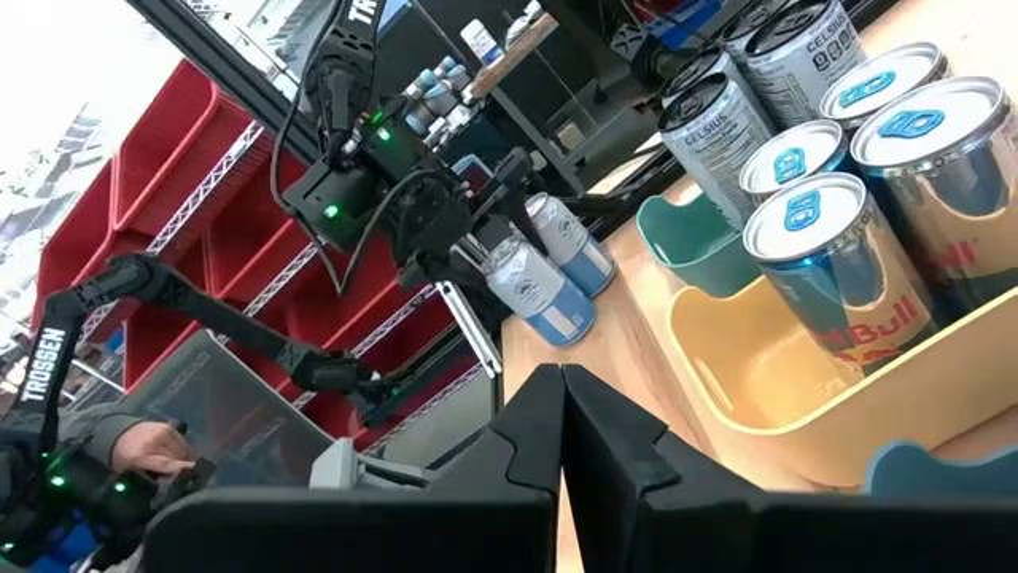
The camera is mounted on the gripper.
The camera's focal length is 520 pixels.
Prompt: From end to end, how long is the can located at 533,287? (in centimetres)
Response: 13.0 centimeters.

Prompt: teleop here, will the can located at 533,287 fit between the pads at 20 centimeters open? Answer yes or no.
Response: Yes.

Prompt: ok so the can located at 533,287 and the red shelf rack located at 209,239, which one is further away from the camera in this shot
Response: The red shelf rack.

Prompt: distance the can located at 533,287 and the red shelf rack located at 209,239
(in centimetres)
Response: 162.2 centimeters.

